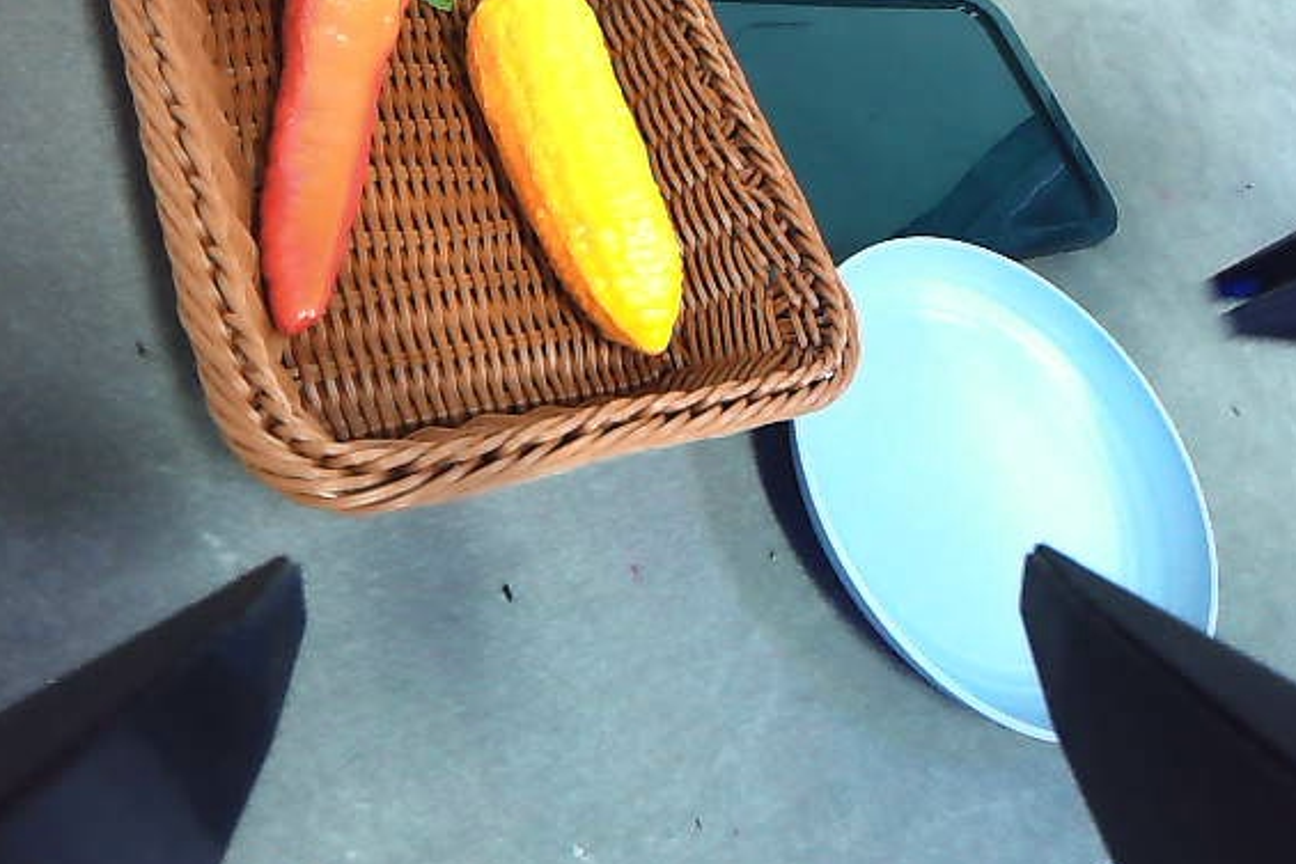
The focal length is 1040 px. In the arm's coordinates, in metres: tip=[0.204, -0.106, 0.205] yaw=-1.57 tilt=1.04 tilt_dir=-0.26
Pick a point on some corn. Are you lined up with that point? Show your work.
Corn: pixel (576, 156)
Where the gripper would land, going straight down: (371, 850)
Gap right in the image ≈ 0.021 m
Gap up in the image ≈ 0.192 m
Image right, in the arm's axes = (cos(yaw), sin(yaw)) = (cos(-1.57), sin(-1.57)) = (0.001, -1.000)
Image up, in the arm's axes = (-sin(yaw), cos(yaw)) = (1.000, 0.001)
Move = gap right × image right + gap up × image up = 0.021 × (0.001, -1.000) + 0.192 × (1.000, 0.001) = (0.192, -0.021) m
Target = tip + move = (0.204, -0.106) + (0.192, -0.021) = (0.396, -0.127) m
Distance to move = √(0.192² + (-0.021)²) = 0.193 m
Lined up (within 0.02 m)? 0.193 ≥ 0.02, so no
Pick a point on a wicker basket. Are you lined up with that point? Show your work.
Wicker basket: pixel (262, 434)
Where the gripper would land, going straight down: (371, 850)
Gap right in the image ≈ -0.050 m
Gap up in the image ≈ 0.070 m
Image right, in the arm's axes = (cos(yaw), sin(yaw)) = (cos(-1.57), sin(-1.57)) = (0.001, -1.000)
Image up, in the arm's axes = (-sin(yaw), cos(yaw)) = (1.000, 0.001)
Move = gap right × image right + gap up × image up = -0.050 × (0.001, -1.000) + 0.070 × (1.000, 0.001) = (0.070, 0.050) m
Target = tip + move = (0.204, -0.106) + (0.070, 0.050) = (0.274, -0.056) m
Distance to move = √(0.070² + 0.050²) = 0.086 m
Lined up (within 0.02 m)? 0.086 ≥ 0.02, so no
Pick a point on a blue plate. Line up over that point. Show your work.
Blue plate: pixel (992, 468)
Where the gripper would land, going straight down: (371, 850)
Gap right in the image ≈ 0.224 m
Gap up in the image ≈ 0.154 m
Image right, in the arm's axes = (cos(yaw), sin(yaw)) = (cos(-1.57), sin(-1.57)) = (0.001, -1.000)
Image up, in the arm's axes = (-sin(yaw), cos(yaw)) = (1.000, 0.001)
Move = gap right × image right + gap up × image up = 0.224 × (0.001, -1.000) + 0.154 × (1.000, 0.001) = (0.154, -0.224) m
Target = tip + move = (0.204, -0.106) + (0.154, -0.224) = (0.358, -0.330) m
Distance to move = √(0.154² + (-0.224)²) = 0.272 m
Lined up before moving (within 0.02 m)? 0.272 ≥ 0.02, so no
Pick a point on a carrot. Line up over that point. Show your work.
Carrot: pixel (324, 108)
Where the gripper would land, going straight down: (371, 850)
Gap right in the image ≈ -0.056 m
Gap up in the image ≈ 0.188 m
Image right, in the arm's axes = (cos(yaw), sin(yaw)) = (cos(-1.57), sin(-1.57)) = (0.001, -1.000)
Image up, in the arm's axes = (-sin(yaw), cos(yaw)) = (1.000, 0.001)
Move = gap right × image right + gap up × image up = -0.056 × (0.001, -1.000) + 0.188 × (1.000, 0.001) = (0.188, 0.056) m
Target = tip + move = (0.204, -0.106) + (0.188, 0.056) = (0.392, -0.050) m
Distance to move = √(0.188² + 0.056²) = 0.196 m
Lined up before moving (within 0.02 m)? 0.196 ≥ 0.02, so no
